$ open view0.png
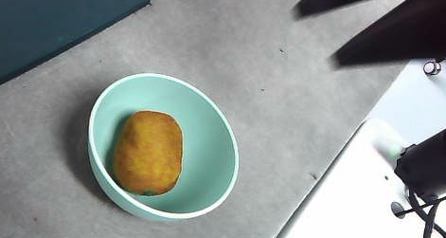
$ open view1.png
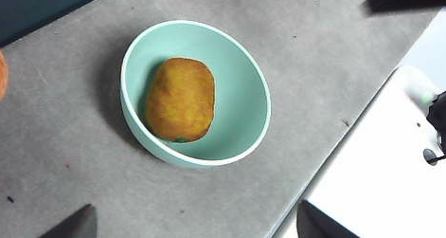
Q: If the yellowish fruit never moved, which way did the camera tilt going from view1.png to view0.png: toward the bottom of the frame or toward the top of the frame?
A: toward the top of the frame
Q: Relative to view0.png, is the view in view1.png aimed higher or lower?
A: lower
